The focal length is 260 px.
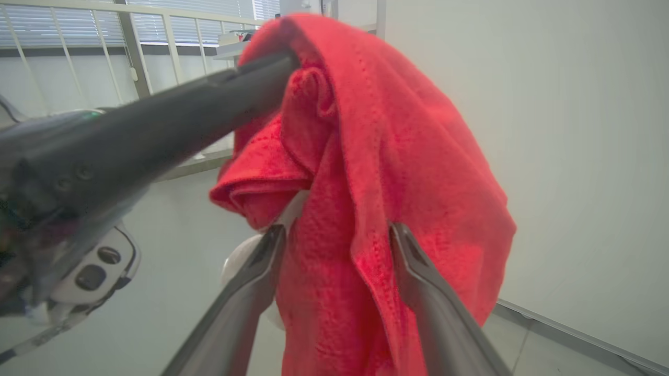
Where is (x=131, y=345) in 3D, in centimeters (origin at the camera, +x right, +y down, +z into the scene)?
(-44.2, 34.8, 55.0)

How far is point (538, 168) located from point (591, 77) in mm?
185

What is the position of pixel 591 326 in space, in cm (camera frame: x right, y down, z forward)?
(57.0, 30.5, 53.9)

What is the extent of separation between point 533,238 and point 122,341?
0.948 metres

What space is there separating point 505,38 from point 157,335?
983mm

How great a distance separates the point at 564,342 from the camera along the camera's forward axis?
23.04 inches

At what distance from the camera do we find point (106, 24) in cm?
121.8

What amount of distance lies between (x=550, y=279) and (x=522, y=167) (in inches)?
10.53

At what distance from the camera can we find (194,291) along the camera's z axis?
704 millimetres

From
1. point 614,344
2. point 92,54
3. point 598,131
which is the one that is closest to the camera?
point 598,131

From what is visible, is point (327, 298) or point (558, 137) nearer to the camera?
point (327, 298)

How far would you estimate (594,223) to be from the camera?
49.2cm

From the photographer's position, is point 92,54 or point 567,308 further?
point 92,54

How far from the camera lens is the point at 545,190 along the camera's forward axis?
1.747ft

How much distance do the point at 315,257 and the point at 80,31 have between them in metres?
1.779

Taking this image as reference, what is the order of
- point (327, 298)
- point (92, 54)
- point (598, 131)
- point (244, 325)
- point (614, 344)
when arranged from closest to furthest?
point (244, 325) → point (327, 298) → point (598, 131) → point (614, 344) → point (92, 54)

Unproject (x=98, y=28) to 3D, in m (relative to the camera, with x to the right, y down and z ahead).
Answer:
(-1.142, -0.776, 1.204)

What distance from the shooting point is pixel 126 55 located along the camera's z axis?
4.250 feet

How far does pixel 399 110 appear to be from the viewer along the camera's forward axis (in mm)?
108

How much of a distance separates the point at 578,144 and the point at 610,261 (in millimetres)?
246

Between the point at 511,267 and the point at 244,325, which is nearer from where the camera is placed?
the point at 244,325

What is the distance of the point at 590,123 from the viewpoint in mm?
455

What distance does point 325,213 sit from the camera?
102mm
